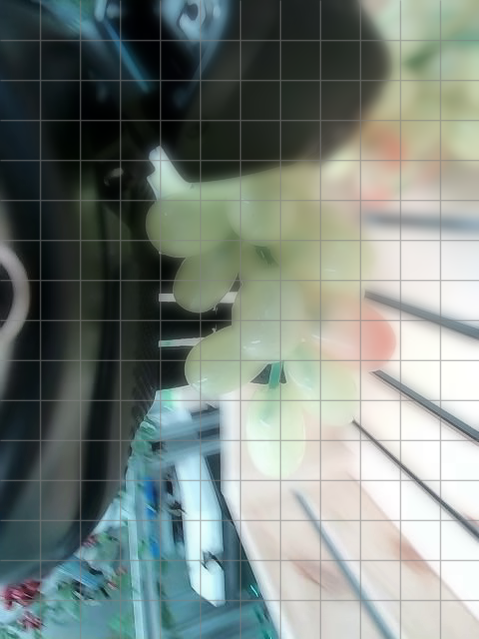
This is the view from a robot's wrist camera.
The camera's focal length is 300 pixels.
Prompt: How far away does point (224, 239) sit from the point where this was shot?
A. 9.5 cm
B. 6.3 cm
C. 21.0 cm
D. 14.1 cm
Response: A

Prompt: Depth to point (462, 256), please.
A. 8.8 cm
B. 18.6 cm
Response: B

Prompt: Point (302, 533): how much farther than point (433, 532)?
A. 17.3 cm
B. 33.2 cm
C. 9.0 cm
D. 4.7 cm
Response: D

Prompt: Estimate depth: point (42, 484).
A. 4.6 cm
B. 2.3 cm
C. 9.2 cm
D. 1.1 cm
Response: A

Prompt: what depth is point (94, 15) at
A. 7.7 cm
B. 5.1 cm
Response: B

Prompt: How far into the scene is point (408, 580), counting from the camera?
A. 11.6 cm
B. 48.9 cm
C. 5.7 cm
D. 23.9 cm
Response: D

